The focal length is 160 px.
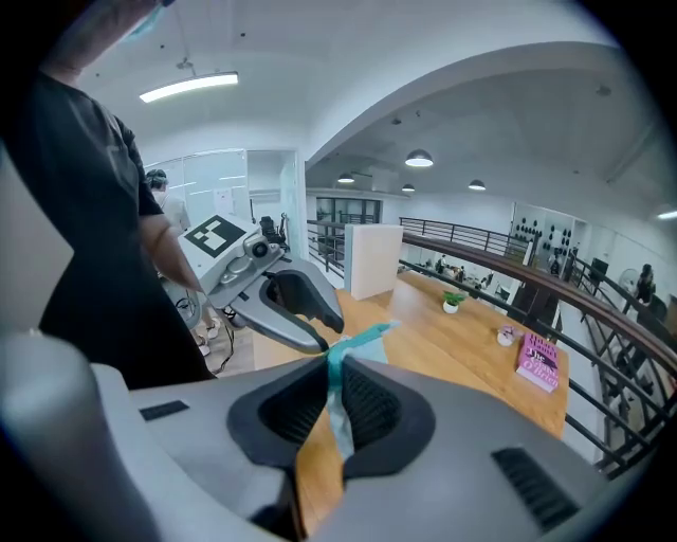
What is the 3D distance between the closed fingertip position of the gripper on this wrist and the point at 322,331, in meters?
0.448

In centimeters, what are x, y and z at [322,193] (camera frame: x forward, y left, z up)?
(505.8, 56.5, 284.2)

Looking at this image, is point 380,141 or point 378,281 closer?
point 378,281

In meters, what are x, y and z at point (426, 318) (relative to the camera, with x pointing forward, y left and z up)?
(0.580, -0.351, -0.165)

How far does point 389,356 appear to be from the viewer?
1.407 feet

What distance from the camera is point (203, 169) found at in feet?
5.852

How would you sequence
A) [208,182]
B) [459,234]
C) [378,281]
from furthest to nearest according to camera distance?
1. [459,234]
2. [208,182]
3. [378,281]

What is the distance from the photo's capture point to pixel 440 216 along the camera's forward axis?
5.322 metres

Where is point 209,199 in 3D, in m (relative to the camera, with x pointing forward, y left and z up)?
(2.000, 2.054, 1.234)

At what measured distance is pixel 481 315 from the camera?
1.820 feet

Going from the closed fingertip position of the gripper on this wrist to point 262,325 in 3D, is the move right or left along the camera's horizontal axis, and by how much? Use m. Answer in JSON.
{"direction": "left", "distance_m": 0.058}

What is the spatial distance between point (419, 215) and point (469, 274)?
319.0 centimetres

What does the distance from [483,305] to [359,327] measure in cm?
65.0

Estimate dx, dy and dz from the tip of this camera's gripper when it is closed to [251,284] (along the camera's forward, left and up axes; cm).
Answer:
(4.9, 8.5, 4.5)

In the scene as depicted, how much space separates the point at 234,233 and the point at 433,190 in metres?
6.623

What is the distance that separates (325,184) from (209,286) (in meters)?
5.555

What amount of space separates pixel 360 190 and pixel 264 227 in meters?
3.346

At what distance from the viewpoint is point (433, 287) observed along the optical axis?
808mm

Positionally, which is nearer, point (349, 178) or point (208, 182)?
point (208, 182)

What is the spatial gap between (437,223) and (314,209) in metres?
4.702

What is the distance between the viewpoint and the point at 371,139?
11.105ft

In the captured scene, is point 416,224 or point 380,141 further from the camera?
point 416,224

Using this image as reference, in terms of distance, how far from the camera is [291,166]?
2.681 meters

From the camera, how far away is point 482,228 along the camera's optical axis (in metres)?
4.090

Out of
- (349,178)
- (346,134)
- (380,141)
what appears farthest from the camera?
(349,178)

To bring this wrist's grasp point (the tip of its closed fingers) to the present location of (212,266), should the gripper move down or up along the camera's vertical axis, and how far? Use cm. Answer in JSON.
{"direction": "up", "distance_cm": 6.3}

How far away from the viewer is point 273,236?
177.81 inches
